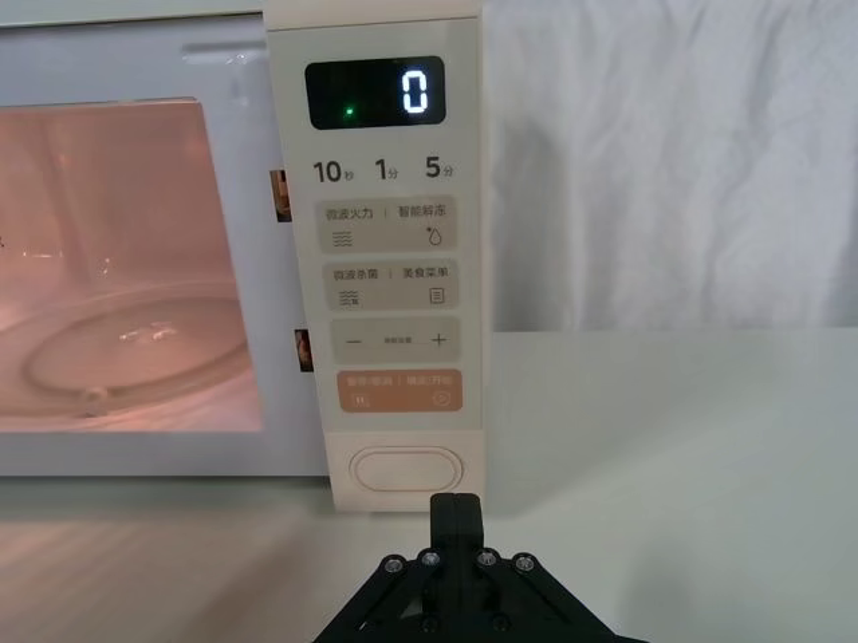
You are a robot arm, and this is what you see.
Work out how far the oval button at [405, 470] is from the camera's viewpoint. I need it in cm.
27.0 centimeters.
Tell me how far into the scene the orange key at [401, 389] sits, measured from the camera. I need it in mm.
251 millimeters.
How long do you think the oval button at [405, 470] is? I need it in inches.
2.2 inches.
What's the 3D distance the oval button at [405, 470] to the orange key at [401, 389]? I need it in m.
0.049 meters.
